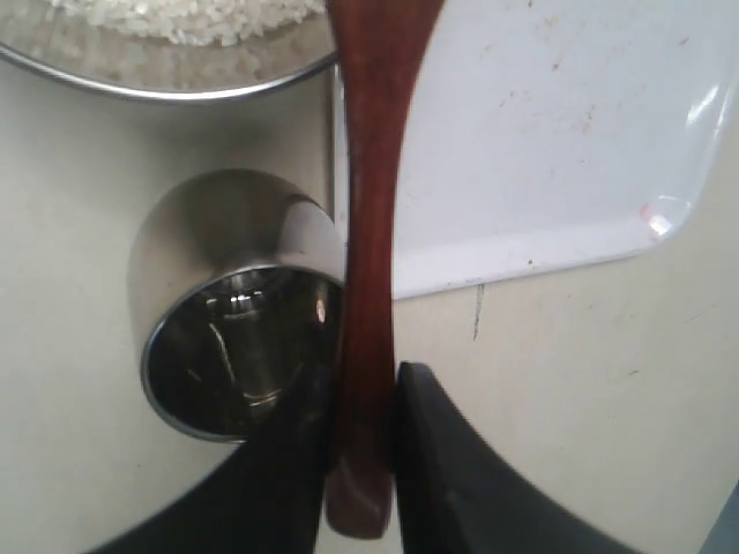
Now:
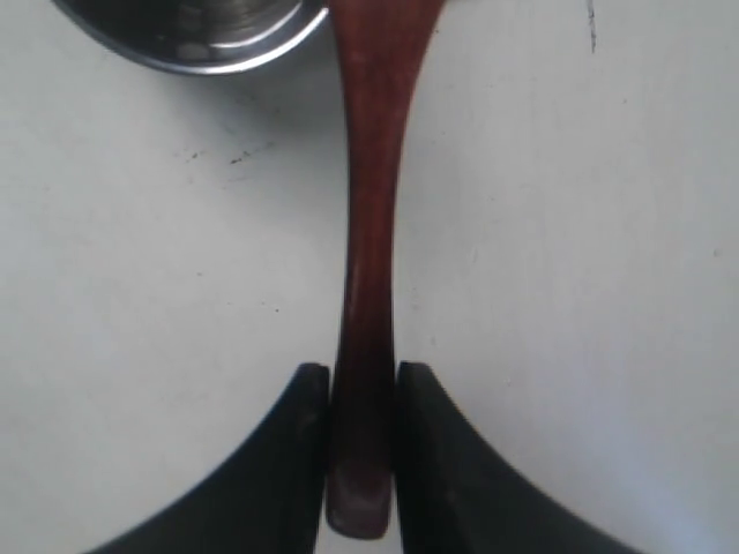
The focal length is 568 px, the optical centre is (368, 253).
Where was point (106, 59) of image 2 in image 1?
[119, 322]
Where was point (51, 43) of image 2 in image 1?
[77, 309]
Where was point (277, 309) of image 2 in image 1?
hidden
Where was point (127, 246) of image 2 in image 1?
[82, 447]
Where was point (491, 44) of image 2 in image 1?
[407, 332]
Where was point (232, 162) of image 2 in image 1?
hidden
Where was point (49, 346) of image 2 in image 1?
out of view
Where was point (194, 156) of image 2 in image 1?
hidden
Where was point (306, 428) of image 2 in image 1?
on the gripper
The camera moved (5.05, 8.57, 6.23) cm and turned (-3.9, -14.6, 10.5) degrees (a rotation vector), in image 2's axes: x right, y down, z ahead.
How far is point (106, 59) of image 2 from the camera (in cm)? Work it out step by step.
In image 1: (119, 322)
Lens distortion: small
Corrected for the turn = (119, 322) rotated by (3.9, 14.6, -10.5) degrees = (289, 308)
Disparity in y = 308 − 59 = 249 px
Pixels from centre = 308 − 253 = 55 px
Depth = (focal length × move down − pixels from centre × move ahead) / disparity = (568 × 8.57 − 55 × 6.23) / 249 = (4867.76 − 342.65) / 249 = 4525.11 / 249 = 18.2 cm
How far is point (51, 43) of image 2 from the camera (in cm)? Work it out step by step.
In image 1: (77, 309)
Lens distortion: small
Corrected for the turn = (77, 309) rotated by (3.9, 14.6, -10.5) degrees = (252, 302)
Disparity in y = 302 − 43 = 259 px
Pixels from centre = 302 − 253 = 49 px
Depth = (focal length × move down − pixels from centre × move ahead) / disparity = (568 × 8.57 − 49 × 6.23) / 259 = (4867.76 − 305.27) / 259 = 4562.49 / 259 = 17.6 cm
